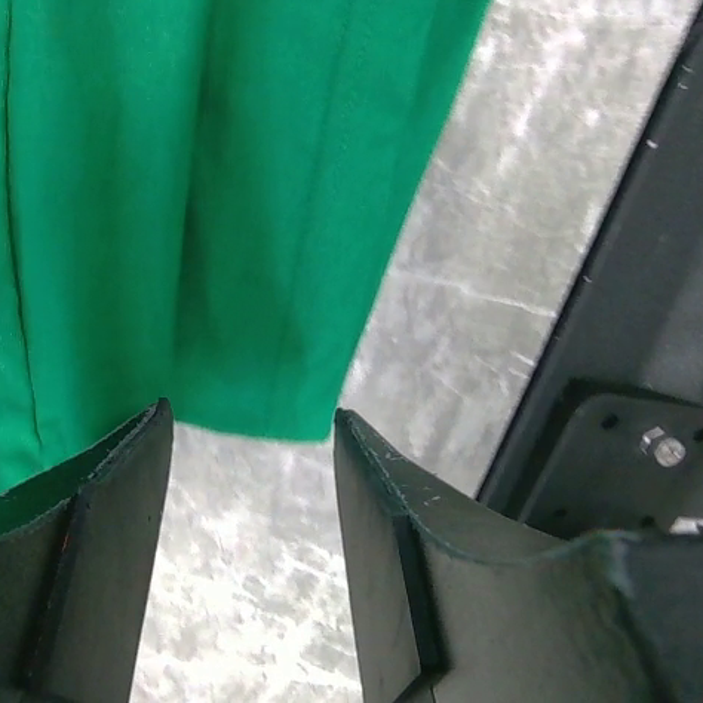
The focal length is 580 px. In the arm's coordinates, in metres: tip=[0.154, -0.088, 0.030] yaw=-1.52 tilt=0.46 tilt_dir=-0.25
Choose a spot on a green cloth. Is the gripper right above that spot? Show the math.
Green cloth: pixel (91, 205)
Spot straight below the gripper: (242, 369)
Gap right in the picture ≈ -0.037 m
Gap up in the picture ≈ 0.051 m
Picture right, in the arm's axes = (cos(yaw), sin(yaw)) = (cos(-1.52), sin(-1.52)) = (0.051, -0.999)
Picture up, in the arm's axes = (-sin(yaw), cos(yaw)) = (0.999, 0.051)
Move = gap right × picture right + gap up × picture up = -0.037 × (0.051, -0.999) + 0.051 × (0.999, 0.051) = (0.049, 0.040) m
Goal = tip + move = (0.154, -0.088) + (0.049, 0.040) = (0.203, -0.048) m
Distance to move = √(0.049² + 0.040²) = 0.063 m
Lined up (within 0.02 m)? 0.063 ≥ 0.02, so no
